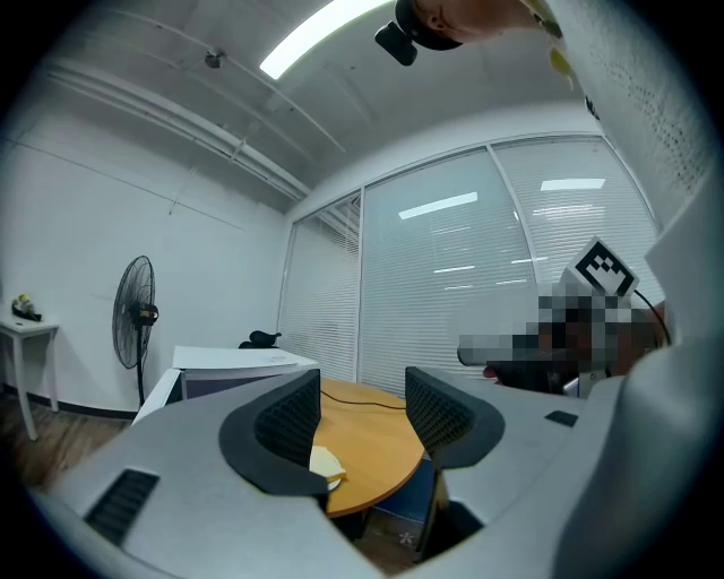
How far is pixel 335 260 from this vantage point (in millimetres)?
1653

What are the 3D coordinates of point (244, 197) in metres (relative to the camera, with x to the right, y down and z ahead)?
(-1.647, -1.235, 1.991)

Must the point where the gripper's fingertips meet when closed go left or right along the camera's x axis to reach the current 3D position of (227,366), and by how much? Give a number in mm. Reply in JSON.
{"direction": "left", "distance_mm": 400}

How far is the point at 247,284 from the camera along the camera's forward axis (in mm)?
1942

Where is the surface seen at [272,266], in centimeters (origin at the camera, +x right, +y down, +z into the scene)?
(-126.6, -25.6, 225.8)

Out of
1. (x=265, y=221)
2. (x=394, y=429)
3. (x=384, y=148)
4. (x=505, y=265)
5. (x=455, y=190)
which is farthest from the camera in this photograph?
(x=265, y=221)

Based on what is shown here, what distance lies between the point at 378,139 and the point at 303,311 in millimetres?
2238

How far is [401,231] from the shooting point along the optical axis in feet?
4.260

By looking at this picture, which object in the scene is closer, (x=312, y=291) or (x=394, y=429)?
(x=394, y=429)

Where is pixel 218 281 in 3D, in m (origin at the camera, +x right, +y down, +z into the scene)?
(-1.665, -0.039, 1.661)

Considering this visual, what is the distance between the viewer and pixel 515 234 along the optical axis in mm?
820

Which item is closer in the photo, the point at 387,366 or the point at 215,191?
the point at 387,366

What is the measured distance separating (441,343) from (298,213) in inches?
94.86

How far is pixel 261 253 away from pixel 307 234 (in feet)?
2.355

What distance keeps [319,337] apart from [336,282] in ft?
1.798

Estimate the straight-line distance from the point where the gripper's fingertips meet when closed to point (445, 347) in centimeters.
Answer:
103.0

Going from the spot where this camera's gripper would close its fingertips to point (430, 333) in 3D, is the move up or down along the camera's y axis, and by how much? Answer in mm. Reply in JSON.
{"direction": "down", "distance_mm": 256}

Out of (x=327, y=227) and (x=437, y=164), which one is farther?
(x=327, y=227)

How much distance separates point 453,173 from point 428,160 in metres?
0.278

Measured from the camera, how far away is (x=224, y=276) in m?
1.721

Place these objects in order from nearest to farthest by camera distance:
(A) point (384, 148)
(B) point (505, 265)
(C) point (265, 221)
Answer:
(B) point (505, 265)
(A) point (384, 148)
(C) point (265, 221)

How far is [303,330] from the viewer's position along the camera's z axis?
5.569 feet

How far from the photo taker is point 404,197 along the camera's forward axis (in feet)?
4.413

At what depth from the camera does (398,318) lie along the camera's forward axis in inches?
45.65

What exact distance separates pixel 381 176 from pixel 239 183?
201.6 cm

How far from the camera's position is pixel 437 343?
97.7cm

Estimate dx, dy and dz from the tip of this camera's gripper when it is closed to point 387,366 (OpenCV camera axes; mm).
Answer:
(175, 526, 1009)
